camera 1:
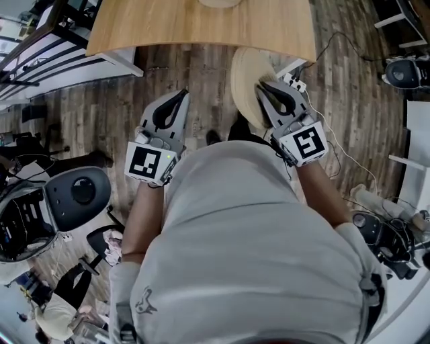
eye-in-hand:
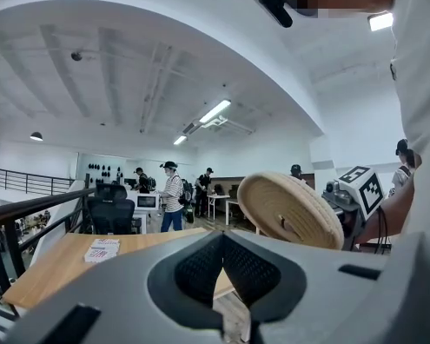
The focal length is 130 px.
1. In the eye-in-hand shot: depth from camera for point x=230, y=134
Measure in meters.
5.20 m
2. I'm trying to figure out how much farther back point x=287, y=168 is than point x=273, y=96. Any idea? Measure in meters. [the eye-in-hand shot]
1.82 m
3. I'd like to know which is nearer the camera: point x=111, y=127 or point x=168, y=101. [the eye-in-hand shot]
point x=168, y=101
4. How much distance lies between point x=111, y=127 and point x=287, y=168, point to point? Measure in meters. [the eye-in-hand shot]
7.54 m
